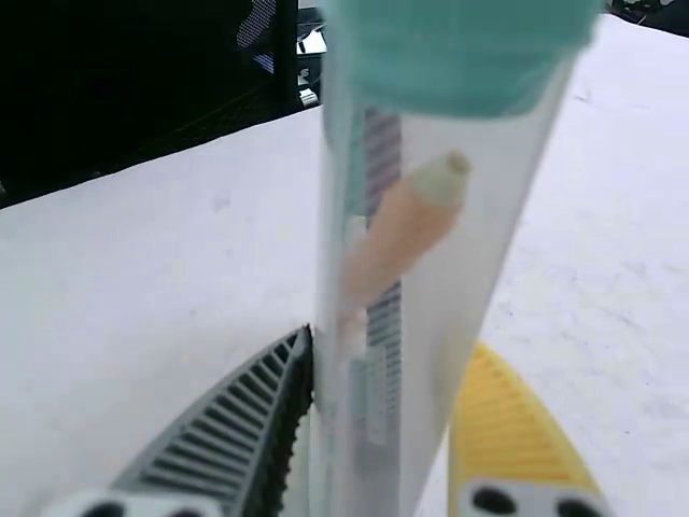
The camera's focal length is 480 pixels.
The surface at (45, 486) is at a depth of 0.24 m.
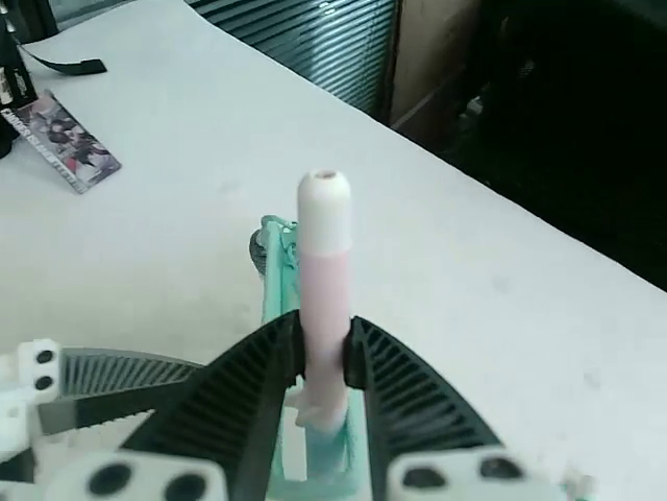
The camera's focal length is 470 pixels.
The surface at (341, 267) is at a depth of 0.12 m.
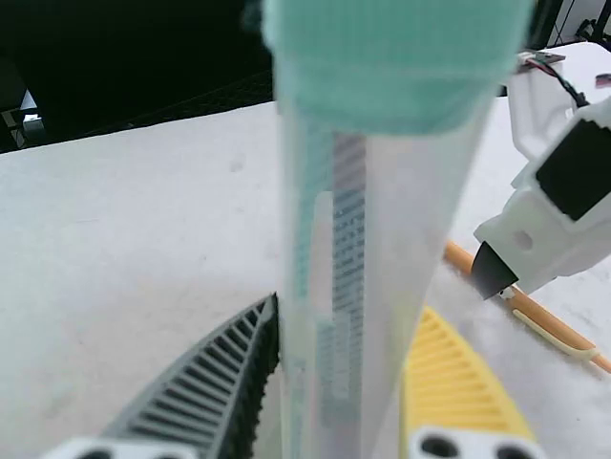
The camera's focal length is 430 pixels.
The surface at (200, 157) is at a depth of 0.43 m.
